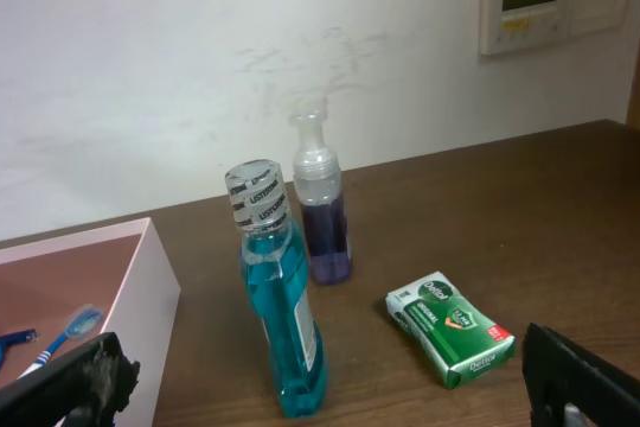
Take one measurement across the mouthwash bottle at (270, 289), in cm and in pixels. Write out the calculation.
Physical size ≈ 3.4 cm
Edges: (249, 294), (306, 283)
Size in the image = sqrt((306 - 249)^2 + (294 - 283)^2) = 58 px
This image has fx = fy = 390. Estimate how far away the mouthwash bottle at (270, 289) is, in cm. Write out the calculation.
Distance = focal length * physical size / size in the image = 390 * 3.4 / 58 = 22.9 cm
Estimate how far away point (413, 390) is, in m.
0.27
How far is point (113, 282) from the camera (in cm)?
40.1
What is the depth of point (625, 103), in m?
0.61
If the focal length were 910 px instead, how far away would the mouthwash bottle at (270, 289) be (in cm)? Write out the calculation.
Distance = focal length * physical size / size in the image = 910 * 3.4 / 58 = 53.3 cm
